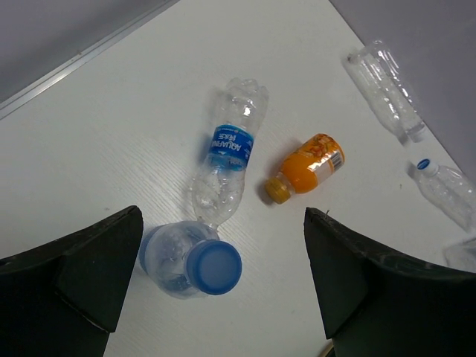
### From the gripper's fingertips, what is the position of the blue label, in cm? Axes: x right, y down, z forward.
(0.5, -6.6, 22.8)

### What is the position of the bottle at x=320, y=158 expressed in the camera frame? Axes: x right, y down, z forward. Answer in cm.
(12.4, -3.3, 41.3)

